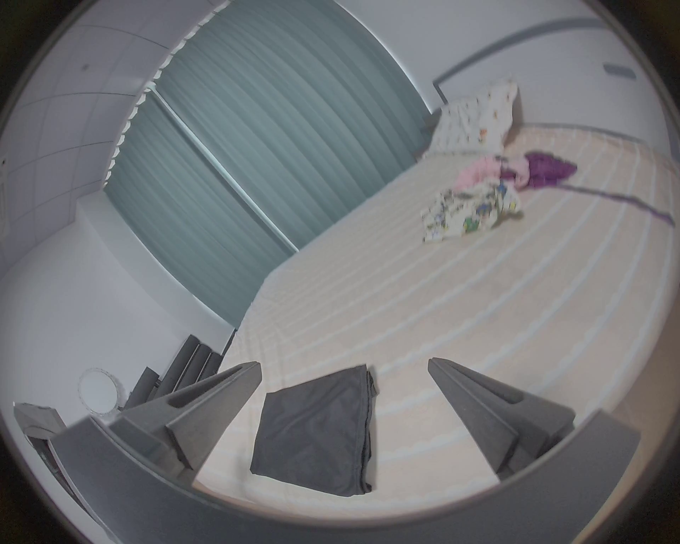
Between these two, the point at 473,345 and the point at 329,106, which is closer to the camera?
the point at 473,345

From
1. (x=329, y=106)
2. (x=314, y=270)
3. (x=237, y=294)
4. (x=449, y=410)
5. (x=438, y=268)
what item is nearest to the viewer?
(x=449, y=410)

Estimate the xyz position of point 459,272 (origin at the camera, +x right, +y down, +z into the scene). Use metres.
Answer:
(0.264, 0.000, 0.361)

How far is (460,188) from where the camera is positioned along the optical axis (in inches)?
17.10

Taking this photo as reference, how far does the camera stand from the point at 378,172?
1.484 meters

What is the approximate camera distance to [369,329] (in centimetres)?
42.1

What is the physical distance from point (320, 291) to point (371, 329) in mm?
341

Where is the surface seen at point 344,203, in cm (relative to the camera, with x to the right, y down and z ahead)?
(4.6, -62.2, 161.5)

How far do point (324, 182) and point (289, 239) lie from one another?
0.648 metres

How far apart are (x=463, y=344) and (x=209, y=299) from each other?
2645 millimetres

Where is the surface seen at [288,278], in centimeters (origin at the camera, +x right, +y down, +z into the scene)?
(-32.0, 3.7, 112.4)

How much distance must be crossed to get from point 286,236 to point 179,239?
131.2 centimetres

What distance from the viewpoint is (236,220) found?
163.2 centimetres

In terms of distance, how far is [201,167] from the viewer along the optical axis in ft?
4.380

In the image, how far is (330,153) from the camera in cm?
138.7

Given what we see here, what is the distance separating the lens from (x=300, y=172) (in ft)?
4.769

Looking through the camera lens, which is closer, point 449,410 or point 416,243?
point 449,410

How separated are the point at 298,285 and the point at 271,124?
4.514ft

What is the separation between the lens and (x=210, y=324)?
2053 mm

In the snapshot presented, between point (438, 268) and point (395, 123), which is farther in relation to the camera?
point (395, 123)

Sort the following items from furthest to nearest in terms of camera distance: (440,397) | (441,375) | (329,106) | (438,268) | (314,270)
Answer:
1. (329,106)
2. (314,270)
3. (438,268)
4. (440,397)
5. (441,375)

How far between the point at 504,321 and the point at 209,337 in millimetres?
2676

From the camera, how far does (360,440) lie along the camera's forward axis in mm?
228
